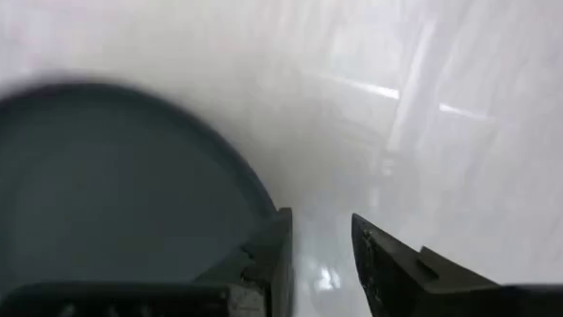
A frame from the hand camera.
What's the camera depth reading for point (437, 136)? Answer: 15 centimetres
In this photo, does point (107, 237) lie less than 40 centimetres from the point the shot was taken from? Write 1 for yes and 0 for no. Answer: 1
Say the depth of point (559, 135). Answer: 15 centimetres
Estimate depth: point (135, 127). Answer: 16 centimetres
